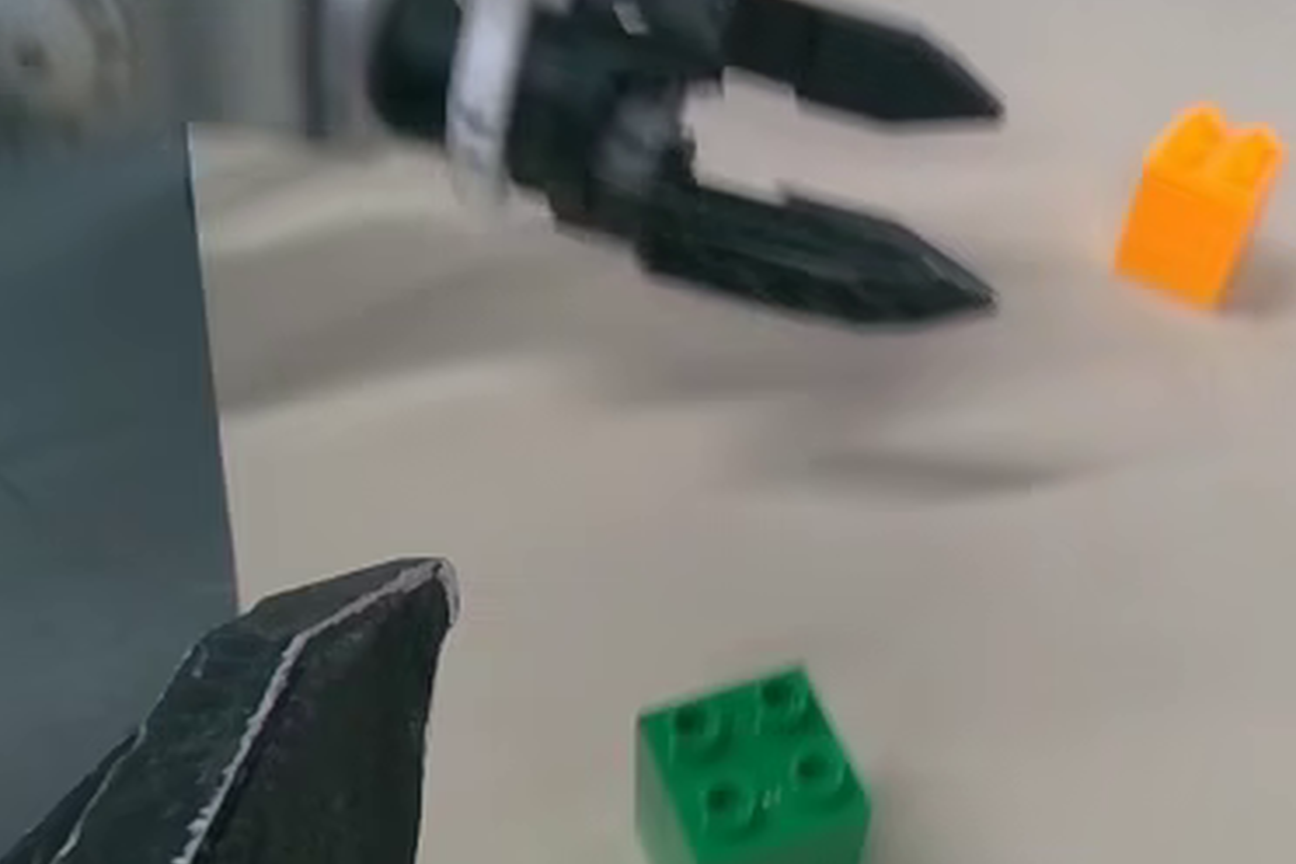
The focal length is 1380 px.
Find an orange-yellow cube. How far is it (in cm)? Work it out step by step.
Position in the image: (1207, 175)
Edges: (1160, 287), (1228, 130)
Size in pixels = √((1228 - 1160)² + (287 - 130)²) = 171 px
Physical size ≈ 4.5 cm
Distance = focal length × physical size / size in pixels = 1380 × 4.5 / 171 = 36.3 cm
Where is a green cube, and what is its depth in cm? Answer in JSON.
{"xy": [750, 789], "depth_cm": 22.0}
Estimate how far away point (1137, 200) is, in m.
0.369
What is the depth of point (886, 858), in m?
0.255
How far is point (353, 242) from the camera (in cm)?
36.6
